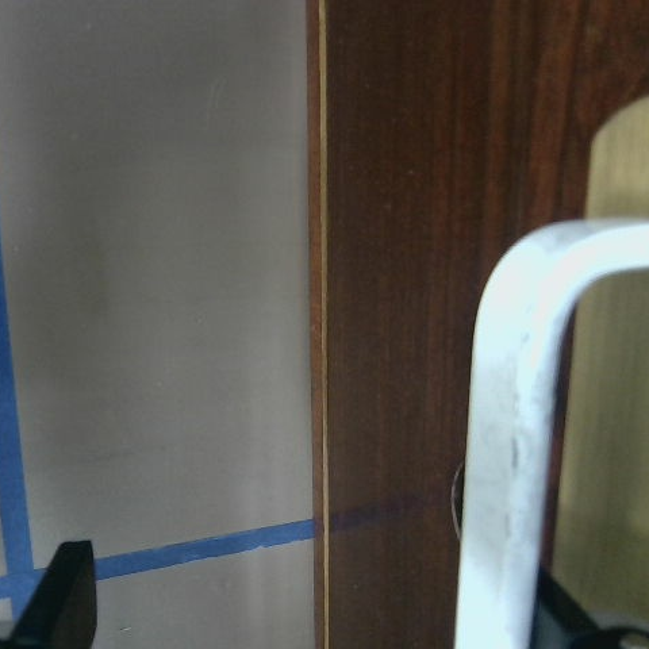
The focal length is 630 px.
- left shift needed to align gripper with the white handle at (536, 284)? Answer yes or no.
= No
